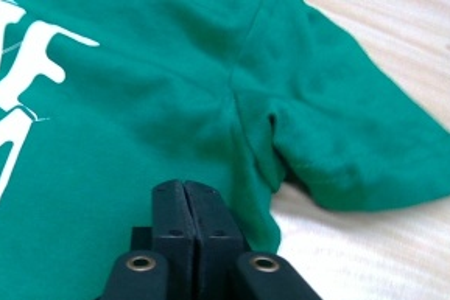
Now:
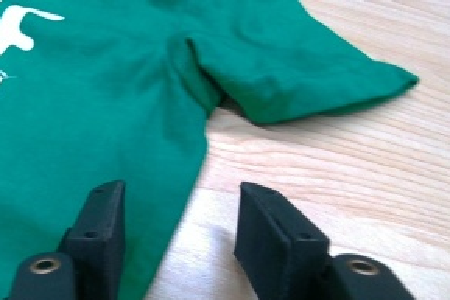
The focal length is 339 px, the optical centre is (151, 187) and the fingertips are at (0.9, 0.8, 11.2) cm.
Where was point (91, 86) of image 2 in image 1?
[139, 137]
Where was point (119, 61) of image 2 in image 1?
[171, 108]
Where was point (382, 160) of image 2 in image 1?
[443, 275]
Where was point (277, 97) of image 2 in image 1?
[357, 189]
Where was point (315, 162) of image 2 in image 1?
[374, 271]
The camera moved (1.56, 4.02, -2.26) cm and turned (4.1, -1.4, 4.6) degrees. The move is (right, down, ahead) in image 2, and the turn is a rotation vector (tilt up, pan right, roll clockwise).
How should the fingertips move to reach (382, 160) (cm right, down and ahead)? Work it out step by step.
Same point in image 1: (443, 275)
Lens distortion: small
Without the rotation = (443, 275) rotated by (-4.1, 1.4, -4.6) degrees = (471, 278)
Shift in y = 278 - 160 = 118 px
Pixels from centre = 278 - 187 = 91 px
Depth = (focal length · move down - pixels from centre · move ahead) / shift = (339 · 4.02 - 91 · (-2.26)) / 118 = (1362.78 - (-205.66)) / 118 = 1568.44 / 118 = 13.3 cm
Right of the camera = (x - centre x) · depth / focal length = (382 - 151) · 13.3 / 339 = 9.1 cm
Down from the camera = (y - centre y) · depth / focal length = (160 - 187) · 13.3 / 339 = -1.1 cm
From the fingertips = (right, down, depth) - fingertips = (9.1, -1.1, 13.3) - (0.9, 0.8, 11.2) = (8.2, -1.9, 2.1) cm
If I closed now, would that point be between the fingertips? no
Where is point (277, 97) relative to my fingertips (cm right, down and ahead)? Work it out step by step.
Same point in image 1: (357, 189)
Lens distortion: small
Without the rotation = (357, 189) rotated by (-4.1, 1.4, -4.6) degrees = (369, 196)
Shift in y = 196 - 97 = 99 px
Pixels from centre = 196 - 187 = 9 px
Depth = (focal length · move down - pixels from centre · move ahead) / shift = (339 · 4.02 - 9 · (-2.26)) / 99 = (1362.78 - (-20.34)) / 99 = 1383.12 / 99 = 14.0 cm
Right of the camera = (x - centre x) · depth / focal length = (277 - 151) · 14.0 / 339 = 5.2 cm
Down from the camera = (y - centre y) · depth / focal length = (97 - 187) · 14.0 / 339 = -3.7 cm
From the fingertips = (right, down, depth) - fingertips = (5.2, -3.7, 14.0) - (0.9, 0.8, 11.2) = (4.3, -4.5, 2.8) cm
If I closed now, would that point be between the fingertips? no
